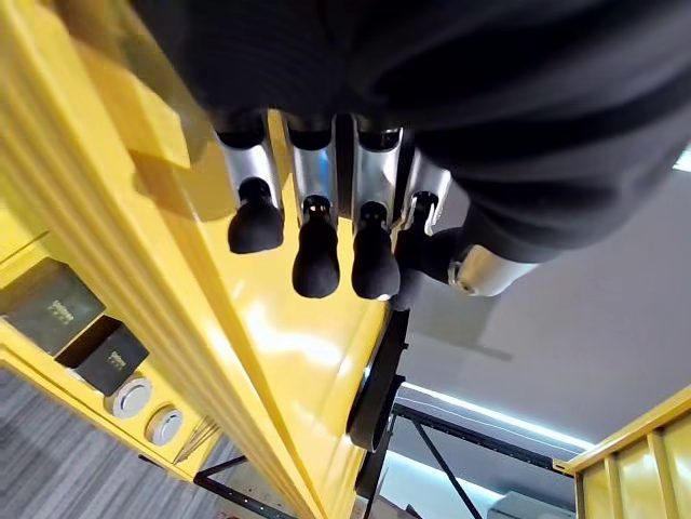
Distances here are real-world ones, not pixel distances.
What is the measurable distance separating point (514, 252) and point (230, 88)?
0.252 feet

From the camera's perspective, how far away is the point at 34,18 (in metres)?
0.087

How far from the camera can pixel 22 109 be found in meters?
0.103

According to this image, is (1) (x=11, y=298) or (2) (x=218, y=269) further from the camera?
(1) (x=11, y=298)

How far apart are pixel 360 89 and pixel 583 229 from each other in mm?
51

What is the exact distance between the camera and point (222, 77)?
0.071m

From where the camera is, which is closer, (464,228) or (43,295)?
(464,228)

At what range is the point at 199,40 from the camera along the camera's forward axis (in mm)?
63

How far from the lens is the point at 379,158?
9.9 centimetres

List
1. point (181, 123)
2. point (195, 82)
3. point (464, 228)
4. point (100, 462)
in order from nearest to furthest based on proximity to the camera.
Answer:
point (195, 82) → point (464, 228) → point (181, 123) → point (100, 462)

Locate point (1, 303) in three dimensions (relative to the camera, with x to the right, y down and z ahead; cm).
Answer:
(-46.4, 2.9, 44.3)

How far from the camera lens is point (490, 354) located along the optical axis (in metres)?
1.174

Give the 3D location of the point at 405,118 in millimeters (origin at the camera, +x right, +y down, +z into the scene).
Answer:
(10, -30, 62)

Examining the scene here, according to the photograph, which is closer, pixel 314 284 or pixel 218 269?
pixel 314 284

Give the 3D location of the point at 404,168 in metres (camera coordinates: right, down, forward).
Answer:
(0.017, -0.037, 0.112)

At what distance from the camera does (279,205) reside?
122 millimetres

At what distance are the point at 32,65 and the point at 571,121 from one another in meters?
0.131

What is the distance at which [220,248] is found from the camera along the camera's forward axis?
0.158 metres

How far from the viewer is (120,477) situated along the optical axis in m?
1.018

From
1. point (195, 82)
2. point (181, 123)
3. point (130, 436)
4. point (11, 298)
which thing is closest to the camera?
point (195, 82)

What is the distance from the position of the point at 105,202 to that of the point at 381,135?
101 millimetres

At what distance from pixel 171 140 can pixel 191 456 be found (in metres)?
1.082
